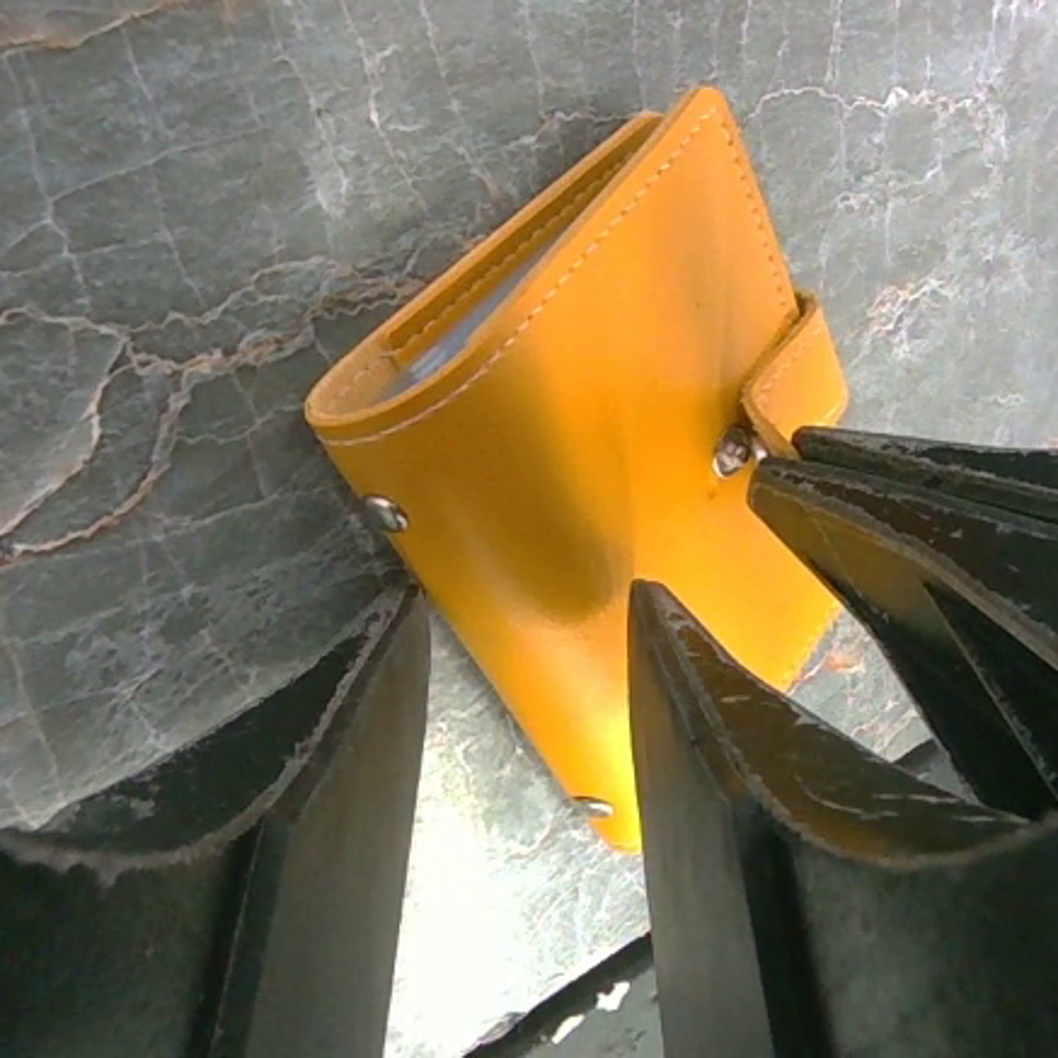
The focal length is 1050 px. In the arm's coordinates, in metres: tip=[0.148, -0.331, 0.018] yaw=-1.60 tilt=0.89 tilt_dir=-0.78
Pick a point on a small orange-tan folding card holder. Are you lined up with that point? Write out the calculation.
Small orange-tan folding card holder: at (579, 432)
Going straight down, the gripper lands at: (518, 611)
Error right in the image: about 0.003 m
Error up in the image: about 0.027 m
Image right, in the arm's axes = (cos(yaw), sin(yaw)) = (cos(-1.60), sin(-1.60)) = (-0.029, -1.000)
Image up, in the arm's axes = (-sin(yaw), cos(yaw)) = (1.000, -0.029)
Move = error right * image right + error up * image up = 0.003 * (-0.029, -1.000) + 0.027 * (1.000, -0.029) = (0.027, -0.004) m
Target = tip + move = (0.148, -0.331) + (0.027, -0.004) = (0.175, -0.335) m
Distance to move = sqrt(0.027^2 + (-0.004)^2) = 0.027 m
Lined up (within 0.02 m)? 0.027 >= 0.02, so no
